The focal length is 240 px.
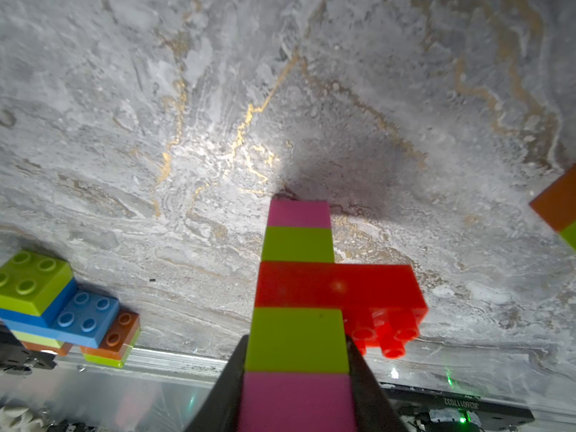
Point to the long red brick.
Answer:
(374, 284)

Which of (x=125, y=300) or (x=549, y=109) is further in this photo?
(x=125, y=300)

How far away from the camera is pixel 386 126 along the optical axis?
0.302 ft

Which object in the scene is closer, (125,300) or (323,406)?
(323,406)

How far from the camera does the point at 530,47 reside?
7.2 cm

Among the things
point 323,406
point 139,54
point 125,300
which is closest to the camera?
point 323,406

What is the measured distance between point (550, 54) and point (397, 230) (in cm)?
8.1

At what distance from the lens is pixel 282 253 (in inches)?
3.64

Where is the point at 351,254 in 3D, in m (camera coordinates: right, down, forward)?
(0.038, 0.021, 0.142)

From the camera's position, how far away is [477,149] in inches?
3.72

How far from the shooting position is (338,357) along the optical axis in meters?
0.070

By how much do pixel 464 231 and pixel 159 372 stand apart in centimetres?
35.2

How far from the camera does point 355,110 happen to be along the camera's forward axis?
90 mm

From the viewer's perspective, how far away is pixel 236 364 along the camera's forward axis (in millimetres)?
78

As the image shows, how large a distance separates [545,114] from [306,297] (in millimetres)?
107

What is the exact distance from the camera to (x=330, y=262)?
0.293 ft

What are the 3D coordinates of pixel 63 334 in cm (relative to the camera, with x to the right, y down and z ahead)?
(-16.5, 8.2, 18.7)

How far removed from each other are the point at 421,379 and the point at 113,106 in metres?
0.346

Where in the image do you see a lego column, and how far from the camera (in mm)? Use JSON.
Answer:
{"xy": [297, 243], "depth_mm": 96}
